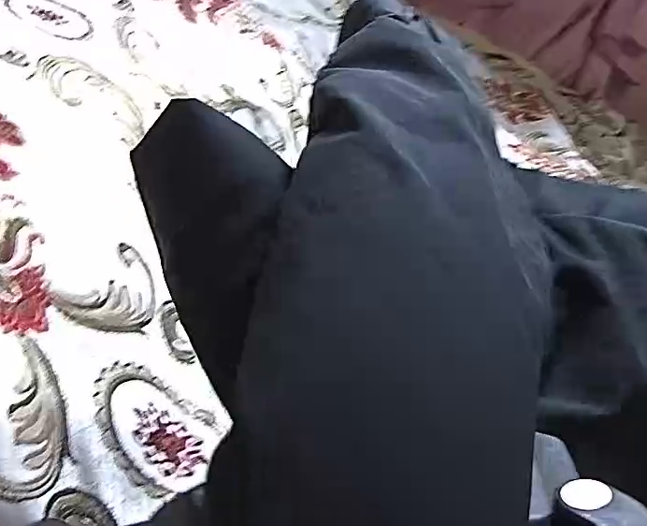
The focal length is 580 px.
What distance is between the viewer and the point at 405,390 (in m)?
0.08

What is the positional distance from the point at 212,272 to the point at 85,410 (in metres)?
0.12

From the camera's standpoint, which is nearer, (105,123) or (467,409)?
(467,409)

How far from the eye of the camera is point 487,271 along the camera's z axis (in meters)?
0.10

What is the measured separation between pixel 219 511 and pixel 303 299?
1.34 inches

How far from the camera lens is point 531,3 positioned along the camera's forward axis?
1.01 m

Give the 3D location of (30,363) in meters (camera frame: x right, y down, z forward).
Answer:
(-0.111, 0.038, 0.195)

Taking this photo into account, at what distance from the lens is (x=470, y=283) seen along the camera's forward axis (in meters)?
0.09

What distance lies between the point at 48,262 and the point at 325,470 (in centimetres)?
19.7

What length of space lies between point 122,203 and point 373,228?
0.22 metres

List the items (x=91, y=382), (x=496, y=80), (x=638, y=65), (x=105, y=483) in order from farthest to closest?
(x=638, y=65), (x=496, y=80), (x=91, y=382), (x=105, y=483)

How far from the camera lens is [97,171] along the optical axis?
284mm

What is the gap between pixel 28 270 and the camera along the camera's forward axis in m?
0.22

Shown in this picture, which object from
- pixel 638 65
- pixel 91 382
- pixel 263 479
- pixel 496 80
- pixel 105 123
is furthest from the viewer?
pixel 638 65

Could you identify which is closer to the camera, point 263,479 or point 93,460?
point 263,479

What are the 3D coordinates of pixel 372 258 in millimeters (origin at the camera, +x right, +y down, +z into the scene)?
(8, -1, 92)

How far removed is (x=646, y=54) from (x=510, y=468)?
4.174 feet

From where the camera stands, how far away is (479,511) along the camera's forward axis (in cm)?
7.1

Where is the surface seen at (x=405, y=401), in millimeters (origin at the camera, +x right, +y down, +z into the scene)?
(11, 19, 79)

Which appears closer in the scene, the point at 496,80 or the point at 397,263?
the point at 397,263

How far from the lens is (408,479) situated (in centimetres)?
7.2

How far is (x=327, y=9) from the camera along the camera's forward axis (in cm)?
77.1
